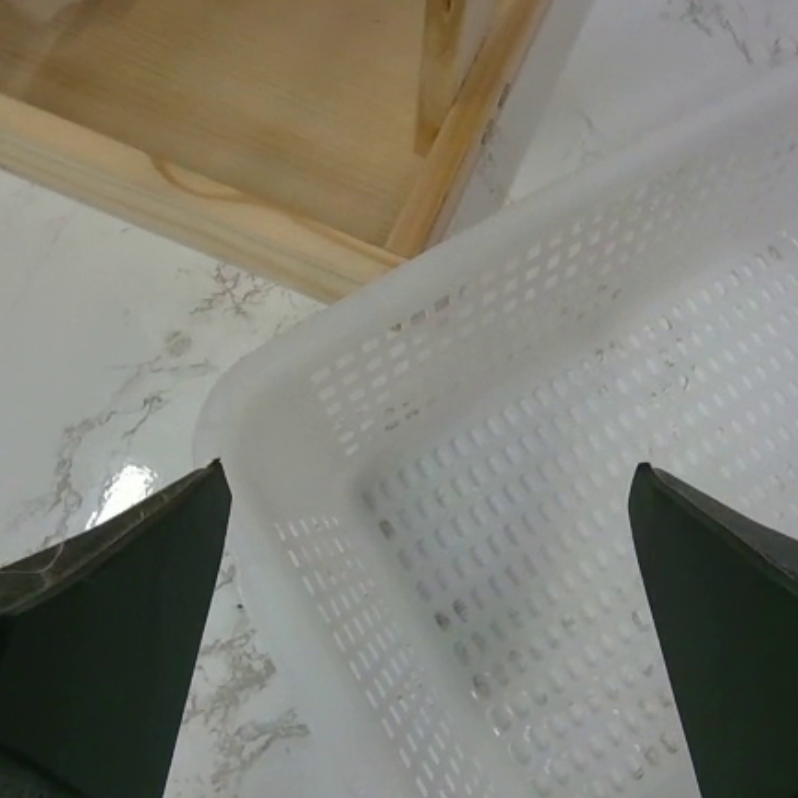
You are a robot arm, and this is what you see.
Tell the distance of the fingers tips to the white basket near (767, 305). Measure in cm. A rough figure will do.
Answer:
29 cm
